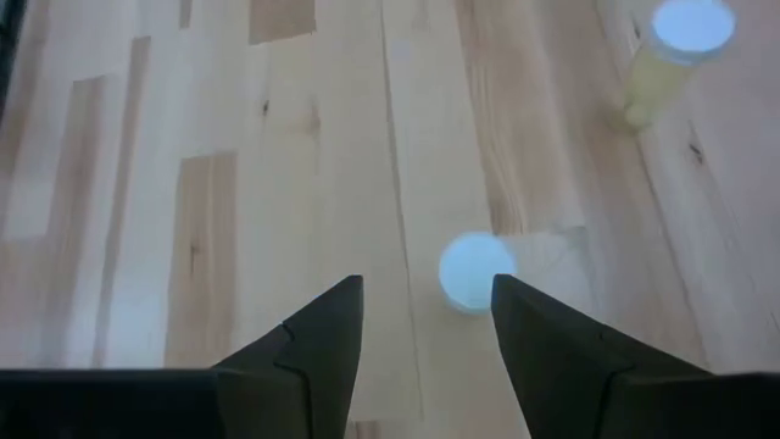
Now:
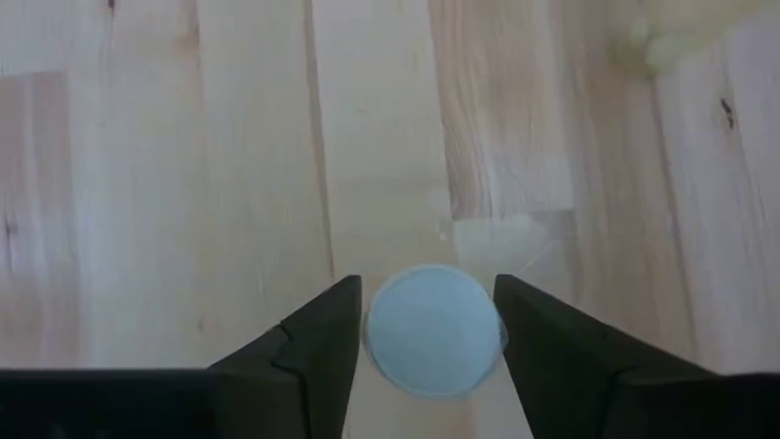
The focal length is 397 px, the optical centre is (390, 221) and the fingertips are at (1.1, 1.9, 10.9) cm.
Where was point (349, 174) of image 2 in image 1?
[418, 207]
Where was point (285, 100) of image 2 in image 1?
[374, 159]
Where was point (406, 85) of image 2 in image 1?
[456, 144]
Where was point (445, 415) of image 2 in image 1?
[494, 384]
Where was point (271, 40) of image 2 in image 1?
[365, 123]
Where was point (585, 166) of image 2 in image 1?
[590, 195]
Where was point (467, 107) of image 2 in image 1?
[499, 157]
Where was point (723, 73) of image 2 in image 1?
[689, 126]
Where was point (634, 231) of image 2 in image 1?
[633, 240]
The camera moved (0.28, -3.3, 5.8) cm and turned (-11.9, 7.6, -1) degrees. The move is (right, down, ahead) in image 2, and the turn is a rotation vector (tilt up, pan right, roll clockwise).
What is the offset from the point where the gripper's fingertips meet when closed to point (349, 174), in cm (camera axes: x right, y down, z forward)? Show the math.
Match in image 1: (418, 207)
Lens distortion: small
With the camera's turn undone = (418, 207) rotated by (11.9, -7.6, 1) degrees = (366, 123)
Disparity in y = 123 − 174 = -51 px
Pixels from centre = 123 − 221 = -98 px
Depth = (focal length × move down − pixels from centre × move ahead) / disparity = (397 × (-3.3) − (-98) × 5.8) / (-51) = (-1310.1 − (-568.4)) / (-51) = -741.7 / (-51) = 14.5 cm
Right of the camera = (x − centre x) × depth / focal length = (349 − 390) × 14.5 / 397 = -1.5 cm
Down from the camera = (y − centre y) × depth / focal length = (174 − 221) × 14.5 / 397 = -1.7 cm
From the fingertips = (right, down, depth) − fingertips = (-1.5, -1.7, 14.5) − (1.1, 1.9, 10.9) = (-2.6, -3.6, 3.6) cm
If I closed now, would that point be between the fingertips? no
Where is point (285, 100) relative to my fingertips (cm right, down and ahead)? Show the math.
Match in image 1: (374, 159)
Lens distortion: small
With the camera's turn undone = (374, 159) rotated by (11.9, -7.6, 1) degrees = (320, 68)
Disparity in x = 320 − 285 = 35 px
Pixels from centre = 320 − 390 = -70 px
Depth = (focal length × move right − pixels from centre × move ahead) / disparity = (397 × 0.28 − (-70) × 5.8) / 35 = (111.16 − (-406)) / 35 = 517.16 / 35 = 14.8 cm
Right of the camera = (x − centre x) × depth / focal length = (285 − 390) × 14.8 / 397 = -3.9 cm
Down from the camera = (y − centre y) × depth / focal length = (100 − 221) × 14.8 / 397 = -4.5 cm
From the fingertips = (right, down, depth) − fingertips = (-3.9, -4.5, 14.8) − (1.1, 1.9, 10.9) = (-5.0, -6.4, 3.9) cm
If I closed now, would that point be between the fingertips? no
